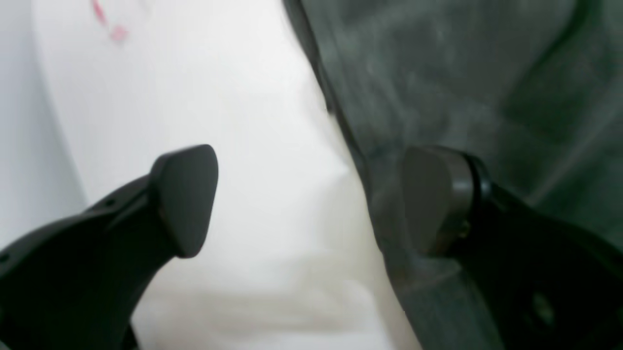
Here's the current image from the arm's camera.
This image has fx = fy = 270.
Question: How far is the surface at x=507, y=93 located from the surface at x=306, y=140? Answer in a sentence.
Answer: The real-world distance between the surface at x=507, y=93 and the surface at x=306, y=140 is approximately 10.8 cm.

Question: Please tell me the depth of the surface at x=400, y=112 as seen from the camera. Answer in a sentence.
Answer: Seen from the camera, the surface at x=400, y=112 lies at a depth of 14.5 cm.

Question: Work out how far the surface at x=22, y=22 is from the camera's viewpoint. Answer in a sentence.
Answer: Seen from the camera, the surface at x=22, y=22 lies at a depth of 34.5 cm.

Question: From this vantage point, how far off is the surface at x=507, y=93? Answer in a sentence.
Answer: Along the camera's viewing axis, the surface at x=507, y=93 is 12.3 cm out.

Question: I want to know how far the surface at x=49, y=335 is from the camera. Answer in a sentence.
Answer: Relative to the camera, the surface at x=49, y=335 sits at a depth of 4.6 cm.

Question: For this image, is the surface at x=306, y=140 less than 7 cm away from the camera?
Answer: nope

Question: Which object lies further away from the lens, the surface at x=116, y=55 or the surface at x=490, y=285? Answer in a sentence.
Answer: In this photo, of the surface at x=116, y=55 and the surface at x=490, y=285, the more distant one is the surface at x=116, y=55.

